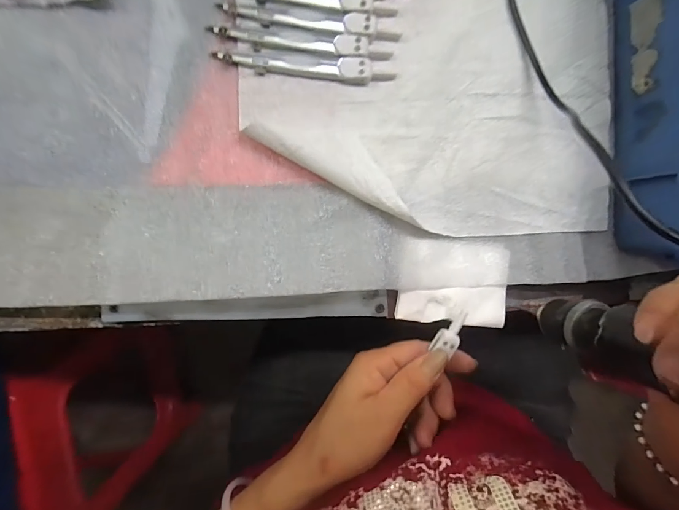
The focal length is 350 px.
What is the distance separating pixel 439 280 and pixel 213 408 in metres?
0.89

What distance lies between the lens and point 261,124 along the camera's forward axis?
0.24 meters

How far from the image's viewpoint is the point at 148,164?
9.83 inches

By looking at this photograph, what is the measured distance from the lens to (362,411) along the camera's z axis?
0.23 m

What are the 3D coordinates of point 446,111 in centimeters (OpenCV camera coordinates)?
(8.1, -10.9, 26.9)

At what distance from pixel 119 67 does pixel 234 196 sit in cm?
11.9

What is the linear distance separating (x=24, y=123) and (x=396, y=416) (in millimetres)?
320

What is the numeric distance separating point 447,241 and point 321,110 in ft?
0.44

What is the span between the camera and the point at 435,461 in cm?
22.0

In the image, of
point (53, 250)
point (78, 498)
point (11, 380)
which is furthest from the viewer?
point (78, 498)

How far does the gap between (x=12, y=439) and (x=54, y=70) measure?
43.0 cm

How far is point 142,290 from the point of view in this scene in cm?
23.2

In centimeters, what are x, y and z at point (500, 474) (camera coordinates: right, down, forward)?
(9.5, 13.0, 21.0)

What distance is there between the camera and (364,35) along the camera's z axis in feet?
0.83

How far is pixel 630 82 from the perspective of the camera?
26.8 centimetres

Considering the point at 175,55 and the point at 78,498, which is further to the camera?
the point at 78,498

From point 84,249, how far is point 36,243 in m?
0.03

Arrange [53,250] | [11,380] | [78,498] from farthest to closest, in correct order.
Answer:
[78,498]
[11,380]
[53,250]

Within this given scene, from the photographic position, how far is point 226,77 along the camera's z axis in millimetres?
254

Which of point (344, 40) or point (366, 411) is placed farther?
point (344, 40)

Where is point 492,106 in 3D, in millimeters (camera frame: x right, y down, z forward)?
(117, -114, 273)

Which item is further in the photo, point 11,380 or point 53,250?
point 11,380

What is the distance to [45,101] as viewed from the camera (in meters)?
0.24
